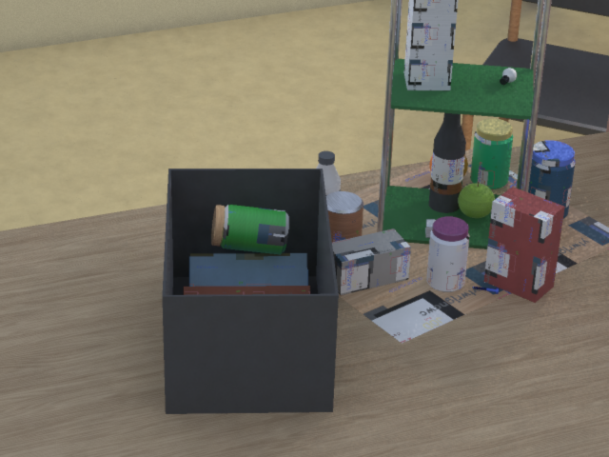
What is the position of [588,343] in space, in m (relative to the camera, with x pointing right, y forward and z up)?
(0.475, 2.514, -0.192)

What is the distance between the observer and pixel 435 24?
8.553 ft

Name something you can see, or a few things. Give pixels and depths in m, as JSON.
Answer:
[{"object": "jar", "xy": [552, 172], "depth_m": 2.773}]

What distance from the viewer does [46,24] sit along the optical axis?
4.941 meters

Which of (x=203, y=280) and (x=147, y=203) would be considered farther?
(x=147, y=203)

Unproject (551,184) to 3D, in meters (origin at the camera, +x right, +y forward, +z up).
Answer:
(0.457, 2.786, 0.082)

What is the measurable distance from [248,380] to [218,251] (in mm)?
379

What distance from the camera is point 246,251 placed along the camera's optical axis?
103.22 inches

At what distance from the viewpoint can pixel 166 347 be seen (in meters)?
2.258

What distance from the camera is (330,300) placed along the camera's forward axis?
7.310ft

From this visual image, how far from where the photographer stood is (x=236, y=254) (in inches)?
99.64

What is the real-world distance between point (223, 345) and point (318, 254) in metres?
0.392

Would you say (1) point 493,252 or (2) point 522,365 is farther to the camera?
(1) point 493,252

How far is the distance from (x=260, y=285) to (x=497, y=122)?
666mm

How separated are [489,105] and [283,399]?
674 mm

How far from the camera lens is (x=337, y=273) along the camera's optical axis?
8.548 ft

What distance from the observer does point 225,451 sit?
7.395ft

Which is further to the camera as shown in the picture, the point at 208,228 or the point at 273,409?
the point at 208,228
